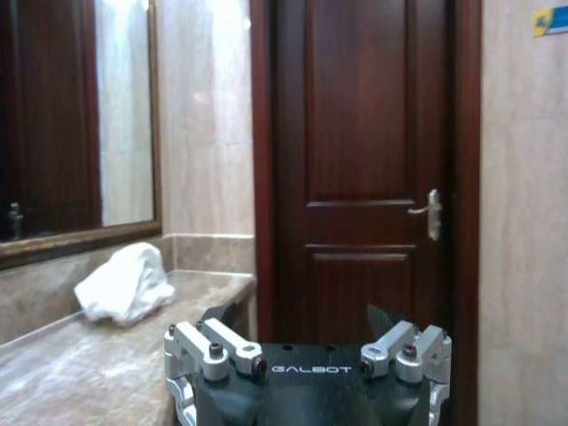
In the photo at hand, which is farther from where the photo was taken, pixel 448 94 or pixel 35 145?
pixel 35 145

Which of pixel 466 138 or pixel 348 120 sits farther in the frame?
pixel 348 120

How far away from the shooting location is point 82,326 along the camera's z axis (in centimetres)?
74.9

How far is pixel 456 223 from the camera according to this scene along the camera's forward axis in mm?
1053

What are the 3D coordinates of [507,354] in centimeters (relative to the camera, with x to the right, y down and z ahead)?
(77.7, 36.6, 102.0)

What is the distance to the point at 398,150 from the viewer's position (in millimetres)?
1168

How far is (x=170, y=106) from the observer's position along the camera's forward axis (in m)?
1.272

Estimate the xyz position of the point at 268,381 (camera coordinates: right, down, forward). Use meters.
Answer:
(-0.009, 0.054, 0.127)

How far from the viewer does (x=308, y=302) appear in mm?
1274

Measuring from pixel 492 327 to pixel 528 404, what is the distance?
9.00 inches

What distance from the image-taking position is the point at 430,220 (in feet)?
3.756

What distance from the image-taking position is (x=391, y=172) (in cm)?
117.8

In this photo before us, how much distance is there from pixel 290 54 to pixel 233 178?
1.542ft

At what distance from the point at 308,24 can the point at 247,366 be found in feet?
4.207

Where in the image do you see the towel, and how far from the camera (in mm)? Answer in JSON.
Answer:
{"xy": [124, 283], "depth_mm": 769}

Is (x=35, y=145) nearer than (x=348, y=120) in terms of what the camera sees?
No

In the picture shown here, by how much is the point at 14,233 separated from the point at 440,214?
2.105 meters

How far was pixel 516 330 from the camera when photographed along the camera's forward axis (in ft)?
3.321
